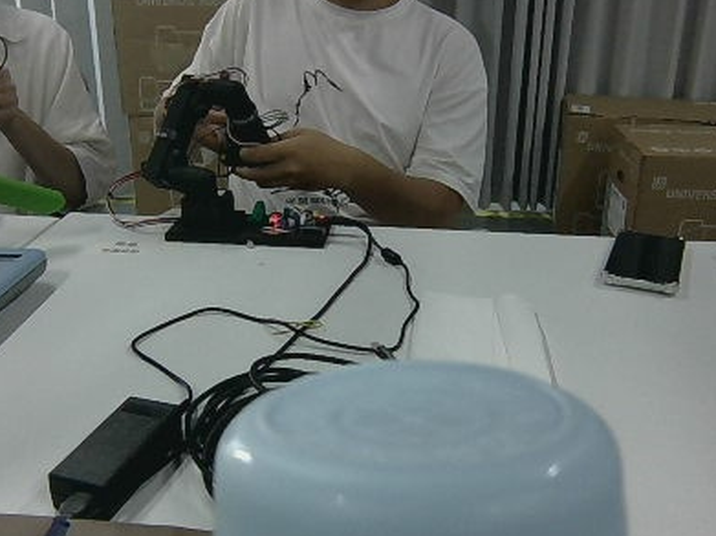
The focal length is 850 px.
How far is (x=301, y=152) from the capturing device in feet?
3.91

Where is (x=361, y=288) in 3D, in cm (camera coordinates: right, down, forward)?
(0.4, 2.2, 91.7)

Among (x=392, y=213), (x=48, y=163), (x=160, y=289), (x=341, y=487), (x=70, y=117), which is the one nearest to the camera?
(x=341, y=487)

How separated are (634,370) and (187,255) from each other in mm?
518

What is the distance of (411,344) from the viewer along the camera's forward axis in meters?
0.79

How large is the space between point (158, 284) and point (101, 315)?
0.09 metres

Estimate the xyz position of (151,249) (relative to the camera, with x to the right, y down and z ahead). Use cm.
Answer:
(-24.8, -2.2, 101.7)

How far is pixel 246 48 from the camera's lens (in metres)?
1.45

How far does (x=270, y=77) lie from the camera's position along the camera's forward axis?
4.620 ft

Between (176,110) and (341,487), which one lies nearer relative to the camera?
(341,487)

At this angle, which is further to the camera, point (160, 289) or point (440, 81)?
point (440, 81)

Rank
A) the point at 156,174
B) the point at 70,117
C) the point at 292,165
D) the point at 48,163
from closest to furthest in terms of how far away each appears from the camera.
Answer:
the point at 156,174, the point at 292,165, the point at 48,163, the point at 70,117

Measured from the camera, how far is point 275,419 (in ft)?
0.38

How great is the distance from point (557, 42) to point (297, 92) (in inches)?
77.74

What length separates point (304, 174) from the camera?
1206mm

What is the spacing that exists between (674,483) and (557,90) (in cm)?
273.5

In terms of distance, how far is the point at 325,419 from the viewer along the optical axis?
0.11 m

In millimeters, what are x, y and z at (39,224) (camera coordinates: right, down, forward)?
(-410, -57, 1093)

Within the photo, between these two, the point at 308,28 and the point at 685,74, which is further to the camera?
the point at 685,74

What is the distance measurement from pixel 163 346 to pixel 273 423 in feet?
2.30

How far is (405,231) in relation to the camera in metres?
1.08

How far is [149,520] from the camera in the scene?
0.56 meters

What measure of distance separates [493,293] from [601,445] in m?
0.56
